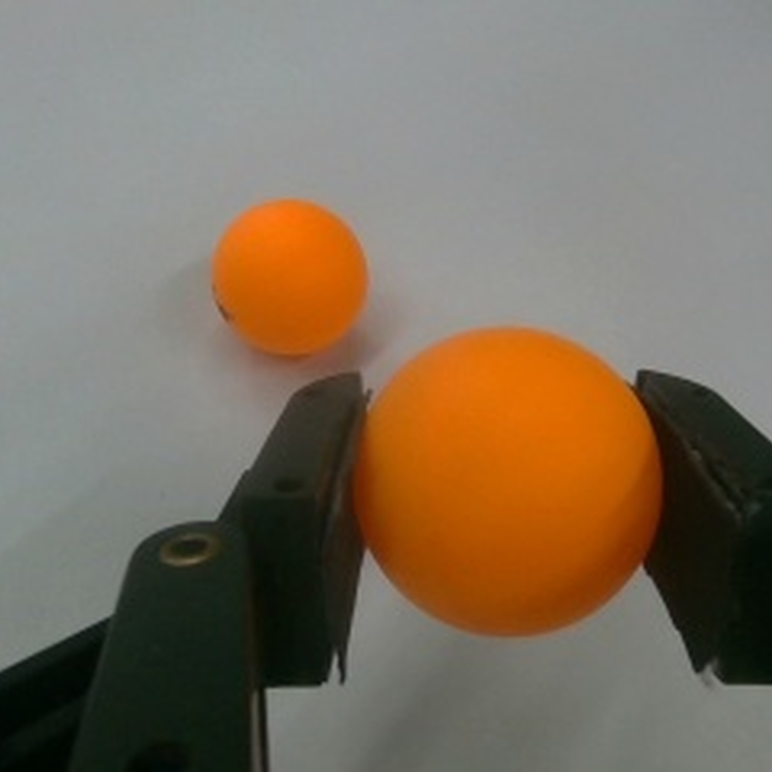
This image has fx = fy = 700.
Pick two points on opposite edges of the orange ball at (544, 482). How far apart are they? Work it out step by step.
Actual span ≈ 3.3 cm
Edge pixels: (355, 482), (661, 482)
Span in pixels = 661 − 355 = 306 px
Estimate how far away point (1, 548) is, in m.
0.153
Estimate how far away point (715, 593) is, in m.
0.068
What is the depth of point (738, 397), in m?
0.211
